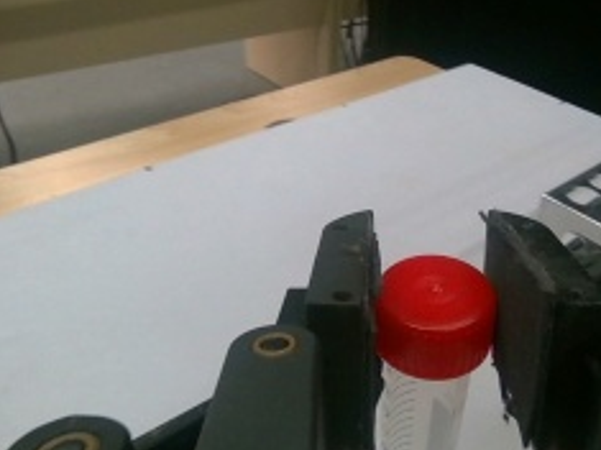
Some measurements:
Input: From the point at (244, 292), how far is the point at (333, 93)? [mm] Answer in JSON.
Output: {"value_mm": 339}
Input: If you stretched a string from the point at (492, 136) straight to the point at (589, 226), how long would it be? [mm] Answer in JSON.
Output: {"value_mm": 242}
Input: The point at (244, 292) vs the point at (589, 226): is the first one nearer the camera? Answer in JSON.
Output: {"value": false}
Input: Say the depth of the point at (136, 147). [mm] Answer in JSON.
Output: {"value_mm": 515}
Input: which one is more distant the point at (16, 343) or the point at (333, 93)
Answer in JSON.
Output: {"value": "point at (333, 93)"}
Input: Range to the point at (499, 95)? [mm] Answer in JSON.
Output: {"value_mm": 568}
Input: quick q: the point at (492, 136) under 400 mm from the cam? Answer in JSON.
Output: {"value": false}
